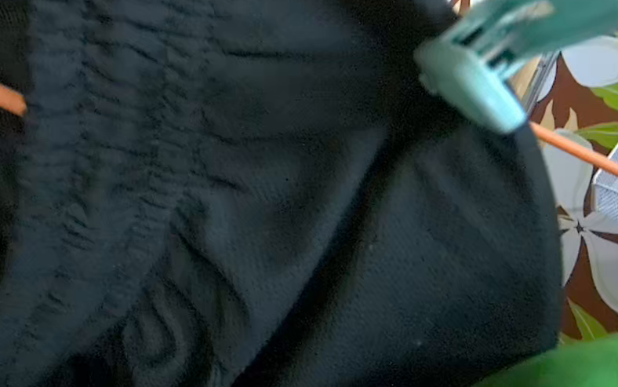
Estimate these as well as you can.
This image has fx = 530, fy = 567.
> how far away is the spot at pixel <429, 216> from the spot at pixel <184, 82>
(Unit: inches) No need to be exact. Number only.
3
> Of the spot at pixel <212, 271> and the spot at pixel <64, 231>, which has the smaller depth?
spot at pixel <64, 231>
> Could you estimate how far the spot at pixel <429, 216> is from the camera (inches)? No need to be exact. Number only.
5
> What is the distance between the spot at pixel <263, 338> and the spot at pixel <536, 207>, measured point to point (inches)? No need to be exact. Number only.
3
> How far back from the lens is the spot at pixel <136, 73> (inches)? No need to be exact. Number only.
5
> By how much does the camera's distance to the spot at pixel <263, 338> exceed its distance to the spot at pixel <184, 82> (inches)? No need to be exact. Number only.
1
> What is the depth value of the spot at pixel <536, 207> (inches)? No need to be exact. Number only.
5
